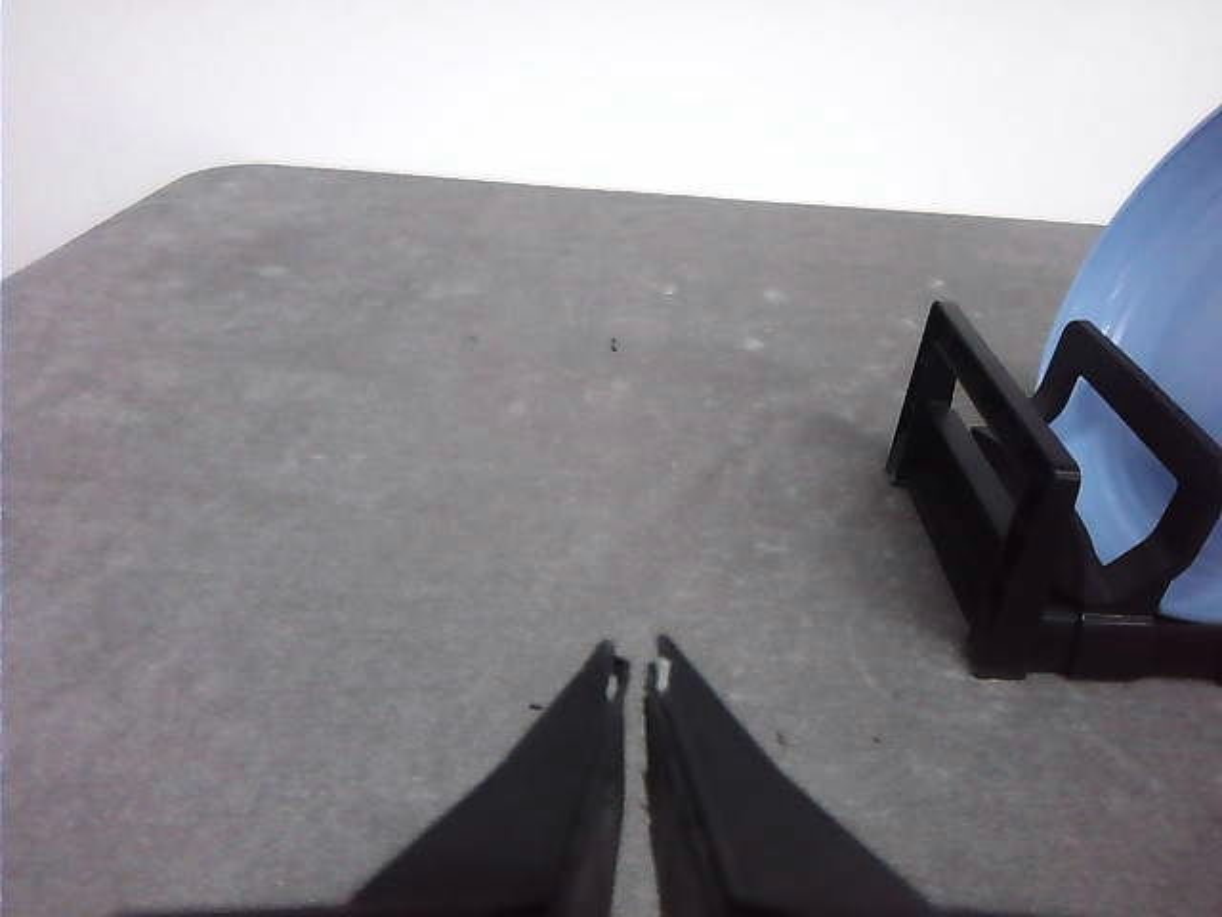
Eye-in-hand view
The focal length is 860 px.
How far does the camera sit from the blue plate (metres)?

0.354 metres

